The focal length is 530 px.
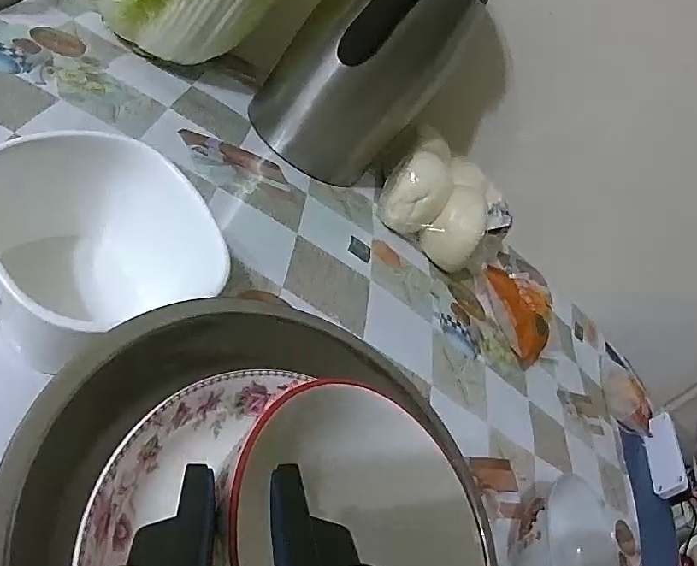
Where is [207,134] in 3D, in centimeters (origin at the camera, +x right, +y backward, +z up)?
(-10.7, -39.3, 11.9)

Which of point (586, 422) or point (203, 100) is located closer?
point (203, 100)

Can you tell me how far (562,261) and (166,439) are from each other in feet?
1.995

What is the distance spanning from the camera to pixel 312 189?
0.438 meters

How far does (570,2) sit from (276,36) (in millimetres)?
313

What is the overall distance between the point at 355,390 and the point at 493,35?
46.6 centimetres

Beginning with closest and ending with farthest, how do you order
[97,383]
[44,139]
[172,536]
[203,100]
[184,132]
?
[172,536] < [97,383] < [44,139] < [184,132] < [203,100]

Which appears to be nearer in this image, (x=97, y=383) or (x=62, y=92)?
(x=97, y=383)

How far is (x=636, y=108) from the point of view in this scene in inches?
20.47

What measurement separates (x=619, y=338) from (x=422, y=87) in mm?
523

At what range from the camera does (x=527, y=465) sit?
0.401 m

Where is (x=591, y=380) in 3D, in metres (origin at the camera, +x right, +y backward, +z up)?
(0.311, -0.605, -0.111)

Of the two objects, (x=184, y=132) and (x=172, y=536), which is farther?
(x=184, y=132)

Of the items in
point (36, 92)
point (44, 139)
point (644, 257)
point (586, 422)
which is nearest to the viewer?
point (44, 139)

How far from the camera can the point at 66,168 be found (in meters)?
0.221

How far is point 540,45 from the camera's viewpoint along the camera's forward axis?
1.621ft

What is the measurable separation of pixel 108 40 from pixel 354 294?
12.13 inches

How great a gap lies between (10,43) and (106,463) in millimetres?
354

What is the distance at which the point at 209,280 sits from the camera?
21.9cm

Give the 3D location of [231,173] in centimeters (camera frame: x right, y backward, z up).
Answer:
(-8.4, -37.8, 8.3)

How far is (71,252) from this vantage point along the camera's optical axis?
0.245m

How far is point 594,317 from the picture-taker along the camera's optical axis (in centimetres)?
70.8

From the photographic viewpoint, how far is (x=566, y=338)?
0.620 metres
